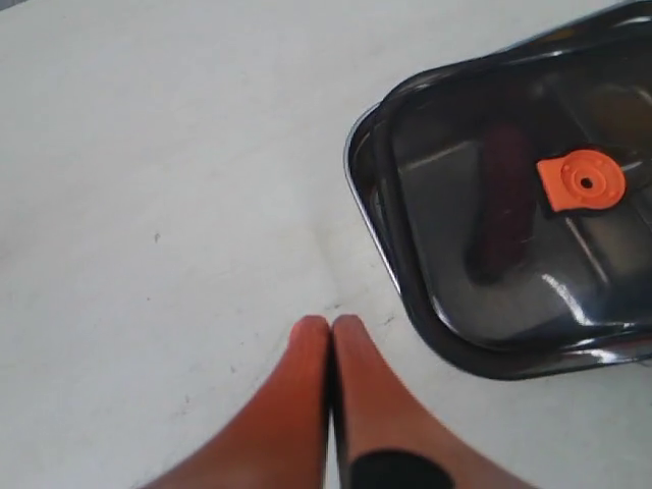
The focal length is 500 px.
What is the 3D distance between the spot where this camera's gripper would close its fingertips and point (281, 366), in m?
0.030

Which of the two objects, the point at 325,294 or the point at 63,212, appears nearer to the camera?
the point at 325,294

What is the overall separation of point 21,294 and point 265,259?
5.83 inches

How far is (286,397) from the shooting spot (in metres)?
0.081

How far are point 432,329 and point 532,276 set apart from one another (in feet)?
0.327

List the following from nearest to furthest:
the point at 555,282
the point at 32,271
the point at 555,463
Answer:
the point at 555,463, the point at 555,282, the point at 32,271

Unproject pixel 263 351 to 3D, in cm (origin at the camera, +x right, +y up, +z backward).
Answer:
(-3.4, -7.3, -28.2)

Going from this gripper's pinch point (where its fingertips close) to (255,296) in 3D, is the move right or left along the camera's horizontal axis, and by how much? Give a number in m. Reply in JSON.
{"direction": "left", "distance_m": 0.042}

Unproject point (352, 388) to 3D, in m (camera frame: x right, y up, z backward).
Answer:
(0.005, -0.028, -0.084)

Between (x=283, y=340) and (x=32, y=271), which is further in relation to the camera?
(x=32, y=271)

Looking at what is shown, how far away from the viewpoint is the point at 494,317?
280 mm

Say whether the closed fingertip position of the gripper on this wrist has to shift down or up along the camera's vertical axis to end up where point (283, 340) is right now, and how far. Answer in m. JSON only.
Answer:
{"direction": "down", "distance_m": 0.035}

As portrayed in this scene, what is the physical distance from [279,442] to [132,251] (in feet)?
0.873

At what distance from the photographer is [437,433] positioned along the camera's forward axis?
2.80 inches

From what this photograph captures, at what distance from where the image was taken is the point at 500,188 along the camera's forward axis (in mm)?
303

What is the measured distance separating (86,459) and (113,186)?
0.525 feet

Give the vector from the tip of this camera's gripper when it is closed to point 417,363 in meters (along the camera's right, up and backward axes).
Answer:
(0.049, -0.045, -0.155)

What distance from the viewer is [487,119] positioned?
30.3 centimetres

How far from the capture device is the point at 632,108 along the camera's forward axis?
0.303m

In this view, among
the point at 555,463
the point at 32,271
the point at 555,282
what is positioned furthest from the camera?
the point at 32,271

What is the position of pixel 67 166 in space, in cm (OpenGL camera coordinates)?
(-17.0, 3.7, -33.5)

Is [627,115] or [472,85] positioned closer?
[472,85]

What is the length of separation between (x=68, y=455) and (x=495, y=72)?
1.013 ft

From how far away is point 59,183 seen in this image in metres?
0.330

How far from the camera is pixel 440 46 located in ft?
1.136

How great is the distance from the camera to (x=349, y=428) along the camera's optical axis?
75mm

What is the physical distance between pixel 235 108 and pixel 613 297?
0.256 metres
